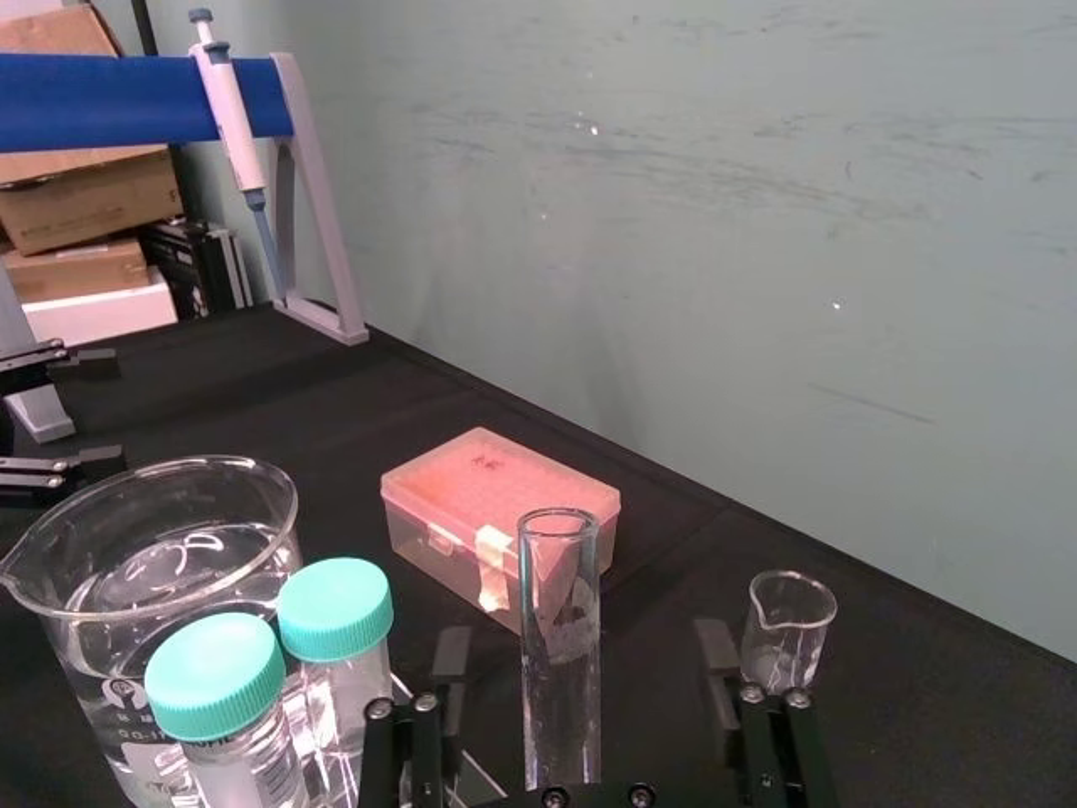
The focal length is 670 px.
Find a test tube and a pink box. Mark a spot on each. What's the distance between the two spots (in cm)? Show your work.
Test tube: pixel (559, 537), depth ≈ 14.1 cm
Pink box: pixel (458, 500), depth ≈ 36.8 cm
Gap across the image ≈ 5.5 cm
Depth gap = 36.8 - 14.1 = 22.7 cm
Total distance = sqrt(gap across the image^2 + depth gap^2) = sqrt(5.5^2 + 22.7^2) = 23.4 cm
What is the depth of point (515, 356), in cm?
103.5
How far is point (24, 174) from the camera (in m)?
1.445
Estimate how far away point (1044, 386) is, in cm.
54.3
